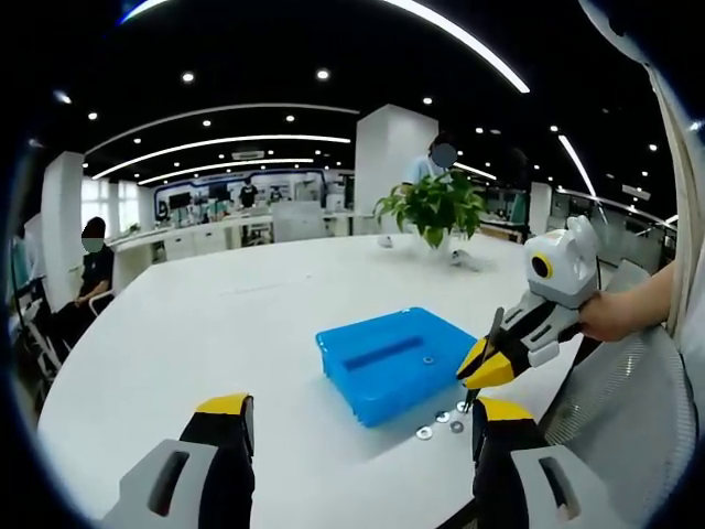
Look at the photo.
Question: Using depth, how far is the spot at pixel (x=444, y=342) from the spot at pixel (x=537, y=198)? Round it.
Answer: Roughly 5.9 m.

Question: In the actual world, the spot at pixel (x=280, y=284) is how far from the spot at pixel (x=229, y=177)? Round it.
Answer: ~5.2 m

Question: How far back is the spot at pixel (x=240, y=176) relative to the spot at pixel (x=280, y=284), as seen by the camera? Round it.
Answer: Depth difference is 3.7 m.

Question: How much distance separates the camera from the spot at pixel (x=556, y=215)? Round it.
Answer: Close to 3.8 m.

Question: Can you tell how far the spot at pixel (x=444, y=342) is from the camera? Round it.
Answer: Close to 0.3 m.

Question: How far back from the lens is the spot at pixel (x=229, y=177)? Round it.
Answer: Its depth is about 4.2 m.

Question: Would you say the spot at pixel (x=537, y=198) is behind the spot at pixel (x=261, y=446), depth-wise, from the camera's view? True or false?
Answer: True.

